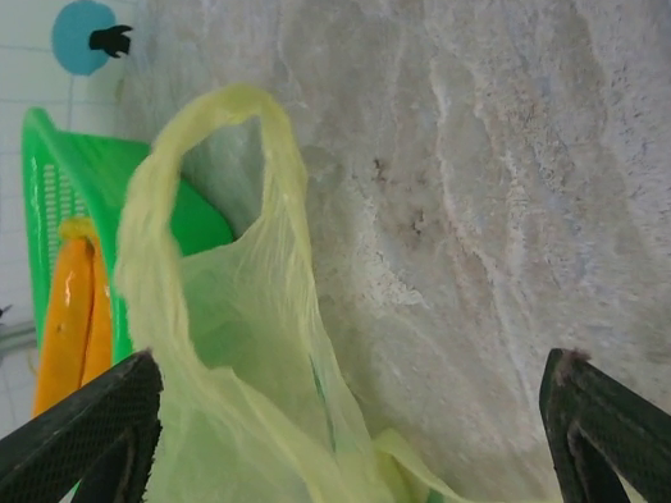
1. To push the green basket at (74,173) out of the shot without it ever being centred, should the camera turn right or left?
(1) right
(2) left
(1)
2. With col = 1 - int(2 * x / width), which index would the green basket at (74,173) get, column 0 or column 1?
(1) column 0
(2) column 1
(2)
